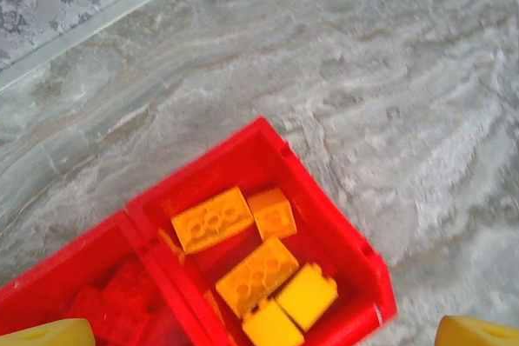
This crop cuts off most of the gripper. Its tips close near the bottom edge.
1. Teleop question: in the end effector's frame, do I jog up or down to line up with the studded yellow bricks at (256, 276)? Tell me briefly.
Go down.
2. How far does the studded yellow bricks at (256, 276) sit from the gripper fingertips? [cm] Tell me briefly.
Approximately 18.6 centimeters.
